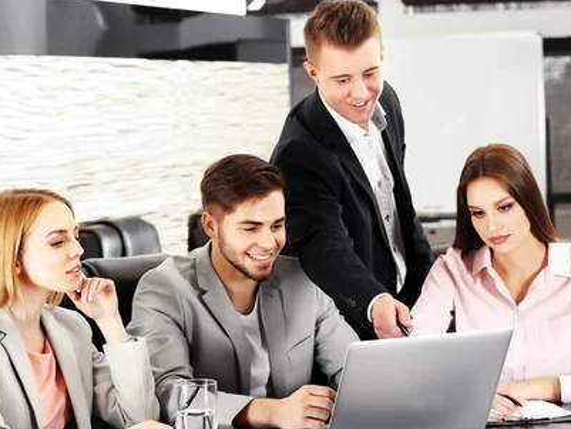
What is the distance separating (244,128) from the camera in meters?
5.42

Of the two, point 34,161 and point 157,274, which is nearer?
point 157,274

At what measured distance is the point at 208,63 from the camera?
5.15 meters

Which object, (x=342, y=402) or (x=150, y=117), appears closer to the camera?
(x=342, y=402)

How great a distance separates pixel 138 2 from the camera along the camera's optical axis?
15.8 ft

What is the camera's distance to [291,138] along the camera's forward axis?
3190 mm

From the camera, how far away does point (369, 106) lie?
120 inches

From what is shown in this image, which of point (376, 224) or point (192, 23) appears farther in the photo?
point (192, 23)

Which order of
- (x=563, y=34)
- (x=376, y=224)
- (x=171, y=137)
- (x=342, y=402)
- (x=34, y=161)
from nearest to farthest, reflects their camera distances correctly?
(x=342, y=402)
(x=376, y=224)
(x=34, y=161)
(x=171, y=137)
(x=563, y=34)

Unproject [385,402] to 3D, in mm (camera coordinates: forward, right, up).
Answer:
(2227, 183, -345)

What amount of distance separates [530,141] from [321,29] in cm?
464

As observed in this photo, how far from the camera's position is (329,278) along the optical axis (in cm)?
287

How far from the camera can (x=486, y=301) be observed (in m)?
3.00

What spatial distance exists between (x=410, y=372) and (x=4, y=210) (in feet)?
2.88

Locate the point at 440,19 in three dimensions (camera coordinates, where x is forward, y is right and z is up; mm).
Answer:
(7913, 1007, 1265)

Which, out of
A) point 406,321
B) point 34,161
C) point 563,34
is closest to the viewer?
point 406,321

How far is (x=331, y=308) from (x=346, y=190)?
14.2 inches

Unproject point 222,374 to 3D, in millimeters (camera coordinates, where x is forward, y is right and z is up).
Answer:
(2724, -140, -357)

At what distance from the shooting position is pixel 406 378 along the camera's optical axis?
2235 mm

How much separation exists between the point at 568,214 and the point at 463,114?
904 mm

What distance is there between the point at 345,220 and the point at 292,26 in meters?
5.14

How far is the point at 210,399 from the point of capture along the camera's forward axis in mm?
2138

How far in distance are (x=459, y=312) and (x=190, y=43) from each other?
234 centimetres
